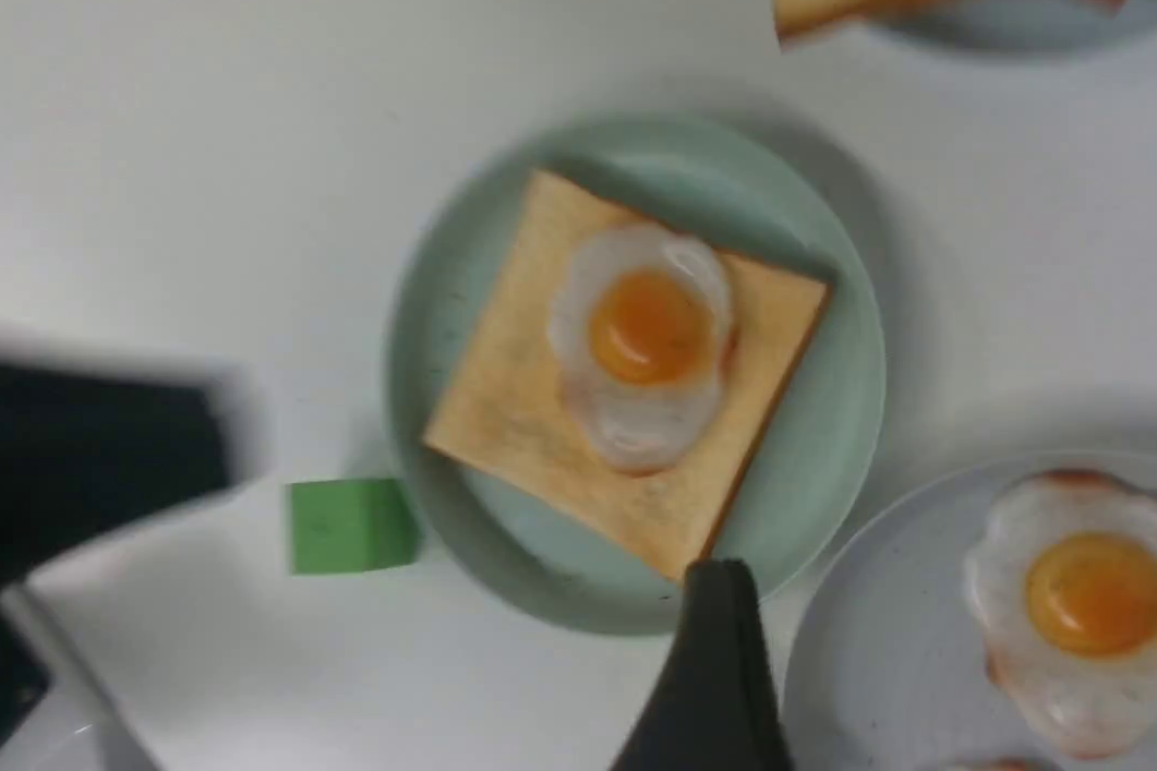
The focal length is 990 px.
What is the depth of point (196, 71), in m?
0.456
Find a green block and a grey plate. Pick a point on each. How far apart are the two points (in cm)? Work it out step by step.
Green block: pixel (356, 534), depth ≈ 38.1 cm
Grey plate: pixel (1020, 20), depth ≈ 33.6 cm
Difference in the image plane ≈ 29.7 cm
Depth difference = 38.1 − 33.6 = 4.5 cm
Distance = √(difference in the image plane² + depth difference²) = √(29.7² + 4.5²) = 30.0 cm
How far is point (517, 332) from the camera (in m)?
0.381
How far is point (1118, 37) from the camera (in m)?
0.331
